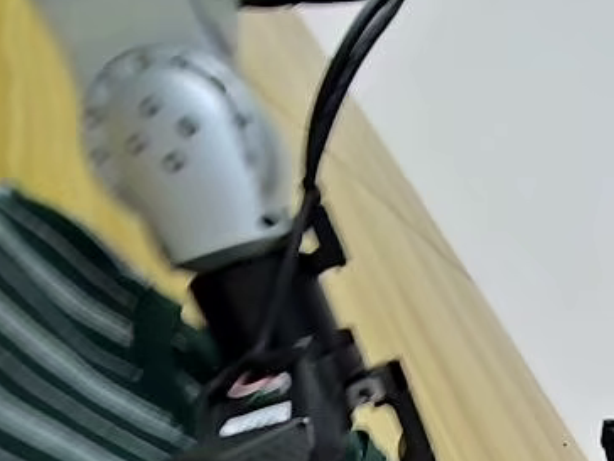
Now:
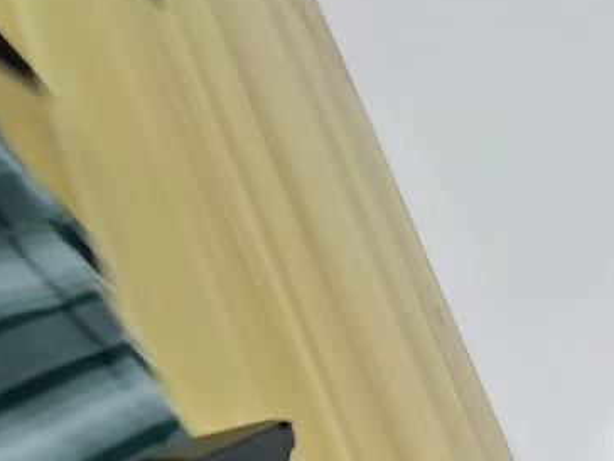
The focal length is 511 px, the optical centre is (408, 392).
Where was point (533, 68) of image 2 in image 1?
[610, 224]
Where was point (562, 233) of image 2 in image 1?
out of view
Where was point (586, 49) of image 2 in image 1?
out of view
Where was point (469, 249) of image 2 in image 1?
[580, 370]
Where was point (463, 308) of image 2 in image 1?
[583, 420]
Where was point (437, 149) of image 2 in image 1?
[540, 297]
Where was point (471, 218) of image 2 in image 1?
[578, 345]
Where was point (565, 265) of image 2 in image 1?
out of view
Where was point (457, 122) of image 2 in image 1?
[553, 274]
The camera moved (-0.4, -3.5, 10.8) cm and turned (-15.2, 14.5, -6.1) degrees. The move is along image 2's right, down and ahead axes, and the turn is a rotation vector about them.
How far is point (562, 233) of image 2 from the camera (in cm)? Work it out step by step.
In image 1: out of view, so can't triangulate
Depth ≈ 58.9 cm
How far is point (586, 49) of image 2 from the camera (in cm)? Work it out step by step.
In image 1: out of view, so can't triangulate
Depth ≈ 56.9 cm
